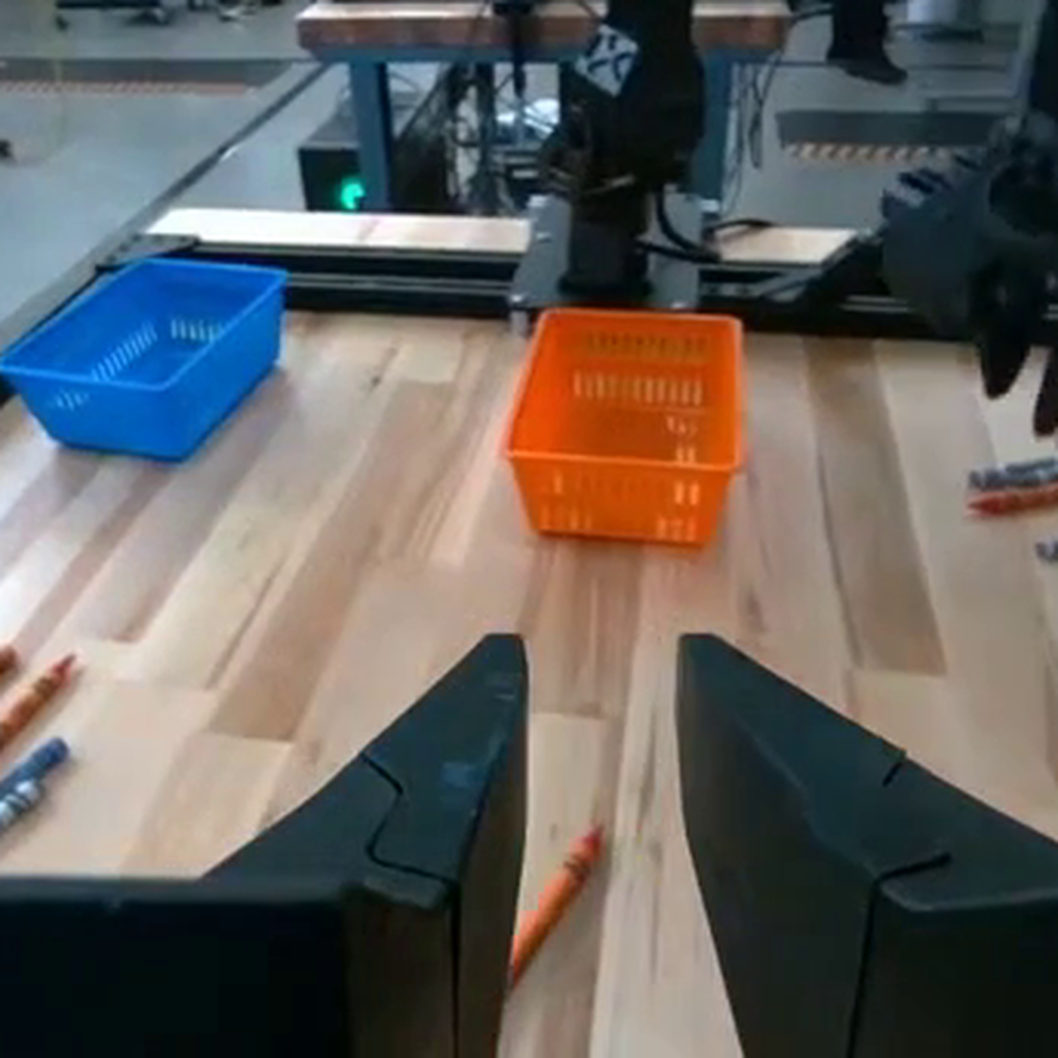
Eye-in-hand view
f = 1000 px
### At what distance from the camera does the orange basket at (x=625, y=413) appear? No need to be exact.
0.59 m

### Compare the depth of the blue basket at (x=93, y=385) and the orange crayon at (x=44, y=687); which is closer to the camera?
the orange crayon

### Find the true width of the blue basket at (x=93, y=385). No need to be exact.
0.16 m

